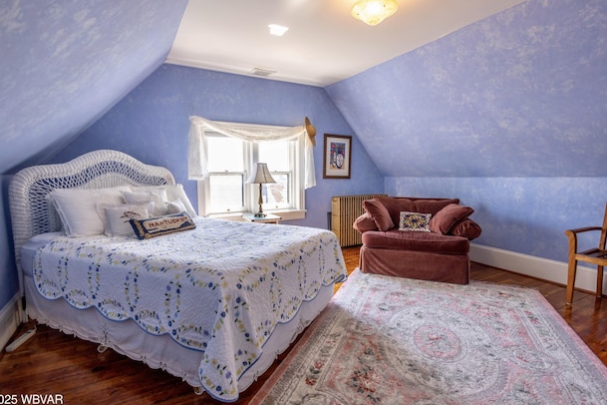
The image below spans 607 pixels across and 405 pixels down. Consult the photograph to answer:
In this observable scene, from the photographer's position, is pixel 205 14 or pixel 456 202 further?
pixel 456 202

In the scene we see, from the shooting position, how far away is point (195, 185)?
12.9ft

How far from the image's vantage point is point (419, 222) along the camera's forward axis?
3900 mm

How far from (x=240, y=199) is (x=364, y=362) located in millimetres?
2865

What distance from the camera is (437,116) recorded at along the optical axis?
3.85 meters

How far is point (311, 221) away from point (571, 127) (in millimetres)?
3207

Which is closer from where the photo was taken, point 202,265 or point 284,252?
point 202,265

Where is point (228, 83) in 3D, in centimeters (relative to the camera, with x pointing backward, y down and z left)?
(-404, -151, 95)

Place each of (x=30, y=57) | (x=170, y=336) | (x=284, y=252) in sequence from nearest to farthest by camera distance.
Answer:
(x=30, y=57) < (x=170, y=336) < (x=284, y=252)

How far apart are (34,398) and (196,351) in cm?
94

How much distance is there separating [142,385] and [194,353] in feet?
1.45

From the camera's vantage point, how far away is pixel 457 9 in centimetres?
249

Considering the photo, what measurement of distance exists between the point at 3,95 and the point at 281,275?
166 centimetres

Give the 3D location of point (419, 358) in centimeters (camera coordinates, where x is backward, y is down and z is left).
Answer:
(-206, 101, -75)

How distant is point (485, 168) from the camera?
4.08m

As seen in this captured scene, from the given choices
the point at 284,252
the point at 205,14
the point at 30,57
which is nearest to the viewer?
the point at 30,57

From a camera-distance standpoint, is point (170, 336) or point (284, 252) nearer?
point (170, 336)

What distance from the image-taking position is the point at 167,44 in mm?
3007

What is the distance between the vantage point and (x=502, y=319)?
8.61ft

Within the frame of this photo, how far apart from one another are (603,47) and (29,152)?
4356 millimetres

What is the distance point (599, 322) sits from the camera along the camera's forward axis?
2.58m

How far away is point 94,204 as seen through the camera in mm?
2631

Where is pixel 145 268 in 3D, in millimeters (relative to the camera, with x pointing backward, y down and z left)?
(-1822, 384, 917)
